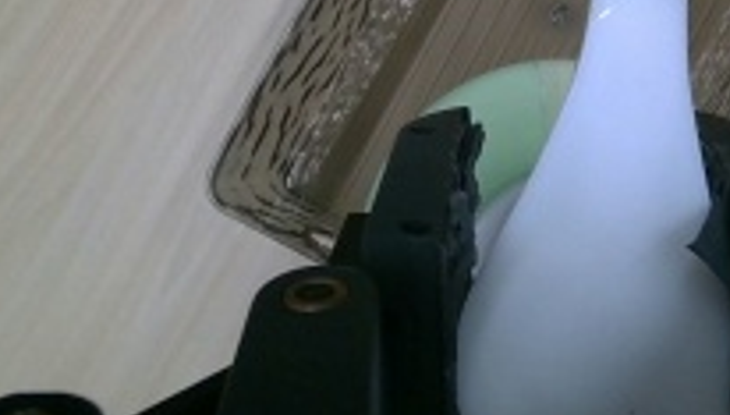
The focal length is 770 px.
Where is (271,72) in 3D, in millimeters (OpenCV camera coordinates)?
(-32, -47, 275)

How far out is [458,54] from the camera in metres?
0.336

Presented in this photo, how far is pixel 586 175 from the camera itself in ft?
0.292

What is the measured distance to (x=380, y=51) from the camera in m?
0.341

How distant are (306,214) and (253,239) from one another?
0.152 ft

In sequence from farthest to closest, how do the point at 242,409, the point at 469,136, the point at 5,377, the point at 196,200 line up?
the point at 5,377 → the point at 196,200 → the point at 469,136 → the point at 242,409

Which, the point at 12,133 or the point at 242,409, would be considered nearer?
the point at 242,409

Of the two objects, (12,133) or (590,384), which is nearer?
(590,384)

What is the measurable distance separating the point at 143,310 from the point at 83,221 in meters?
0.049

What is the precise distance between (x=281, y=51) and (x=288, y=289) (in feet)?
0.681

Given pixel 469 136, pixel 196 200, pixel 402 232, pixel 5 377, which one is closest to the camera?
pixel 402 232

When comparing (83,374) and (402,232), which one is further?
(83,374)

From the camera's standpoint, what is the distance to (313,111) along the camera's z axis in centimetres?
33.8

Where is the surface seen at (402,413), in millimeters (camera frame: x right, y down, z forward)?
(4, 22, 85)

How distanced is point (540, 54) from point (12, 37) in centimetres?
24.4

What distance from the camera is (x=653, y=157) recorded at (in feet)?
0.290

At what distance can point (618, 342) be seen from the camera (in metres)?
0.080

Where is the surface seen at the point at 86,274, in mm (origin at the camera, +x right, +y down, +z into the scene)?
(-124, 29, 383)

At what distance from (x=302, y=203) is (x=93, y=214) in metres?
0.102

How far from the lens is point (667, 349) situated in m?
0.080

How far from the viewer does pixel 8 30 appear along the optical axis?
38.5 cm

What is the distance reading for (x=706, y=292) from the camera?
3.20 inches

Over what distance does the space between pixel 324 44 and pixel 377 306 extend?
245mm
